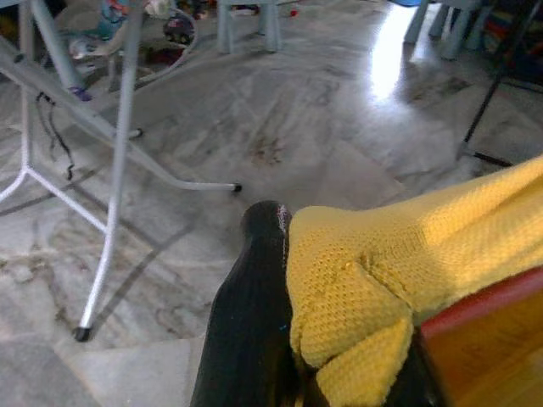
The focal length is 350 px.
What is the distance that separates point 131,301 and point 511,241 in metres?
0.919

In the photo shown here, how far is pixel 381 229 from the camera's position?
0.064 metres

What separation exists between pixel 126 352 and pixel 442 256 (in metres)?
0.867

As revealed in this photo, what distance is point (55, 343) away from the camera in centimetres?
77.9

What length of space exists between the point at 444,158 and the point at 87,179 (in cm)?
124.6

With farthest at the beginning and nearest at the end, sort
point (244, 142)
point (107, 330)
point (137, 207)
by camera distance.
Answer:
point (244, 142) > point (137, 207) > point (107, 330)

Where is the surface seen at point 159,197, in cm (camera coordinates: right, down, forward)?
(-36.4, -1.5, 108.6)

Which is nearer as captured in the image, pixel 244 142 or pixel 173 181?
pixel 173 181

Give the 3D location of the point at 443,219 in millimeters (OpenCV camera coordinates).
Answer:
(31, 3, 64)

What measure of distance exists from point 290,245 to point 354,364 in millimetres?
24

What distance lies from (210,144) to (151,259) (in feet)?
1.683

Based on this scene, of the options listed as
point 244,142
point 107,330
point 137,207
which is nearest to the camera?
point 107,330

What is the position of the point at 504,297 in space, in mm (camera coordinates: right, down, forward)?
(55, 23, 83)

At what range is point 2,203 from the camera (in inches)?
41.05

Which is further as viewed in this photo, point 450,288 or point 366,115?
point 366,115

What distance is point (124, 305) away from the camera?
844 millimetres

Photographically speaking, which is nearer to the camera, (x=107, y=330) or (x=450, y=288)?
(x=450, y=288)

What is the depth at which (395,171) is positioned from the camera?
3.966 ft

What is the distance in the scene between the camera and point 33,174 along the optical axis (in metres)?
0.942

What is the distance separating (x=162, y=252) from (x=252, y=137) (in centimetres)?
57.3

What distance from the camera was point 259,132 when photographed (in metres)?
1.335

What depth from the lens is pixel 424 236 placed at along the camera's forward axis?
0.205 feet

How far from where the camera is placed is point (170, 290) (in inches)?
34.49
